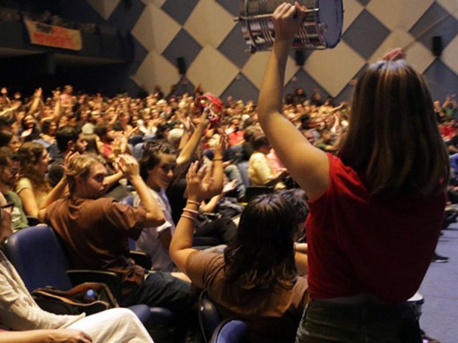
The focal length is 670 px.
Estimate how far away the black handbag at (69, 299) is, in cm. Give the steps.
Edges: (37, 304), (113, 295)
Real size ≈ 30.1 cm
Size in pixels = √((113 - 37)² + (304 - 295)²) = 77 px
Distance from the camera = focal length × real size / size in pixels = 670 × 30.1 / 77 = 261.9 cm
